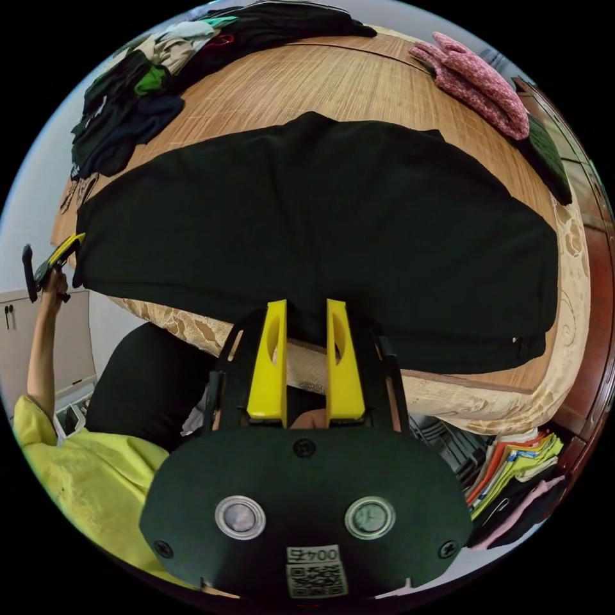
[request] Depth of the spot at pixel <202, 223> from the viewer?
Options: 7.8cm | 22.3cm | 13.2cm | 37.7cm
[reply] 13.2cm
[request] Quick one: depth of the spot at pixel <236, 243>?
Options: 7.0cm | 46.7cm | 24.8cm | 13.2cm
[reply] 13.2cm
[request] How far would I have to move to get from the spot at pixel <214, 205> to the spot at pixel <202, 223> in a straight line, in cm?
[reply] 2.0cm
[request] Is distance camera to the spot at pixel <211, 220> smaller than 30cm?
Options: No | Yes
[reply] Yes
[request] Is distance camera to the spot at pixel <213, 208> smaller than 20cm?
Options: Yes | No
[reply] Yes
